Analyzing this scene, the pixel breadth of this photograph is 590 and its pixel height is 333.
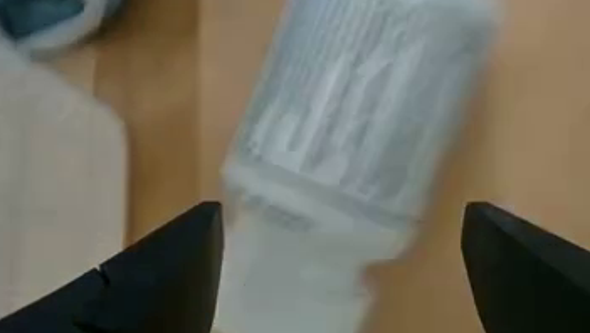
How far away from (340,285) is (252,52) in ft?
0.305

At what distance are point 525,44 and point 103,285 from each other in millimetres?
133

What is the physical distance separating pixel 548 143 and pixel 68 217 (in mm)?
137

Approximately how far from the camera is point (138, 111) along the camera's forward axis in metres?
0.198

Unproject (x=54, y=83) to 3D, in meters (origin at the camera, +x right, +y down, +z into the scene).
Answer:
(-0.072, -0.025, 0.160)

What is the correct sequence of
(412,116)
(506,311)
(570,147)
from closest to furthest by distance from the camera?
(506,311) → (412,116) → (570,147)

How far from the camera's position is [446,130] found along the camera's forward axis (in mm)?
122

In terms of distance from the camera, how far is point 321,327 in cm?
12.8

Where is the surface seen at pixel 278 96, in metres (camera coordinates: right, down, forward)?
(-0.004, -0.016, 0.123)

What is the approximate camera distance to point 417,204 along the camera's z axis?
0.123 metres

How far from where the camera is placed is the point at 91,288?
2.74 inches

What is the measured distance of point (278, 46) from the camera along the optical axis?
0.129m

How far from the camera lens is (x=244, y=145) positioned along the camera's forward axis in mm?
127

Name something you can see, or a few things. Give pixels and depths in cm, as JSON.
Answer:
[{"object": "white pill bottle", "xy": [348, 132], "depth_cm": 11.6}]

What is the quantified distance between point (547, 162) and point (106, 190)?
0.132m

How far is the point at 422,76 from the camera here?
116 mm

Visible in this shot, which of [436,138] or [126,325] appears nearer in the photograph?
[126,325]

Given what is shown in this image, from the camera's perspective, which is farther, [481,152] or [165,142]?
[165,142]
